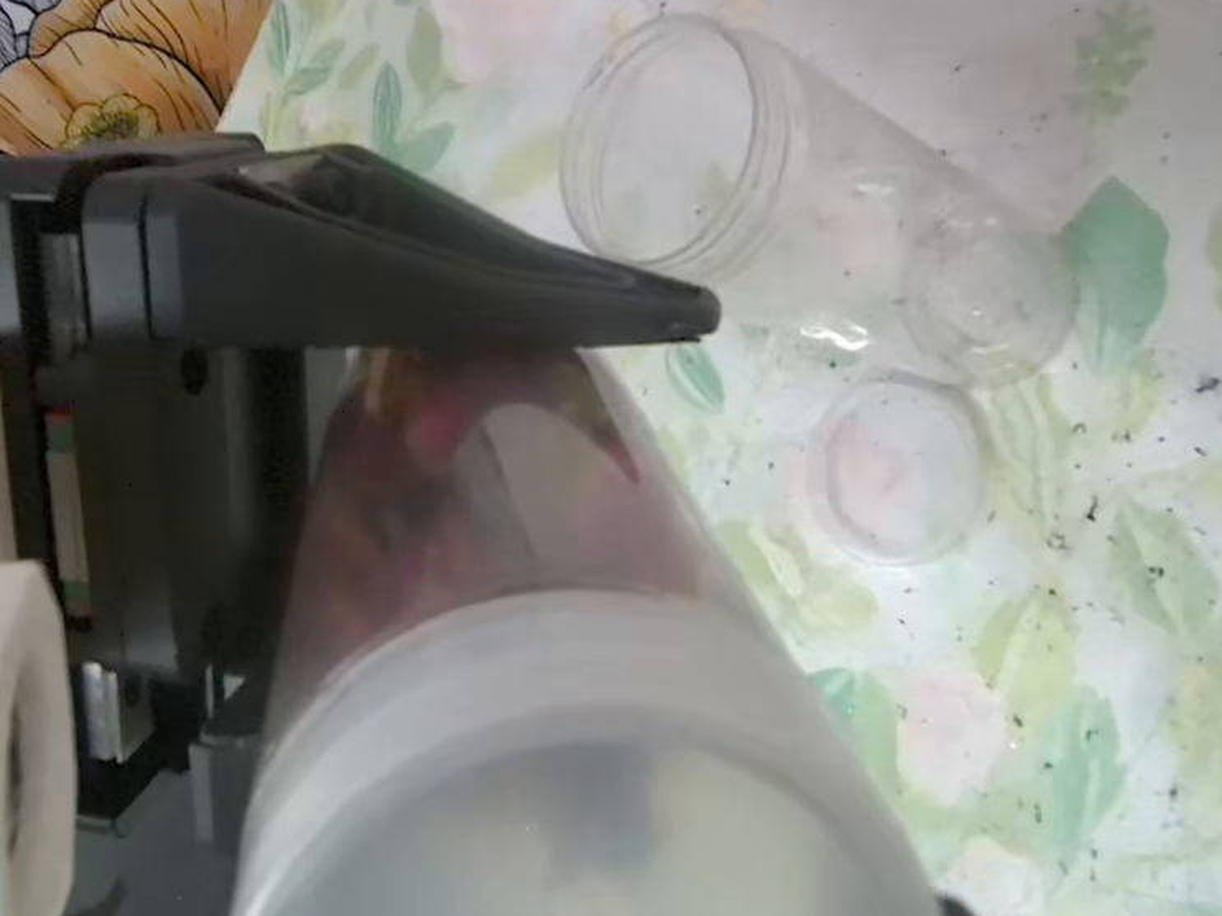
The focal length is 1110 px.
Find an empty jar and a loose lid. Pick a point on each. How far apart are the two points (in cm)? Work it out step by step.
Empty jar: pixel (675, 152), depth ~ 22.6 cm
Loose lid: pixel (893, 464), depth ~ 36.5 cm
Difference in the image plane ~ 12.1 cm
Depth difference = 36.5 - 22.6 = 13.9 cm
Total distance = sqrt(difference in the image plane**2 + depth difference**2) = sqrt(12.1**2 + 13.9**2) = 18.4 cm
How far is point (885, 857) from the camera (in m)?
0.071
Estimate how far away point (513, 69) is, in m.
0.514
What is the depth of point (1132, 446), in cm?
31.7
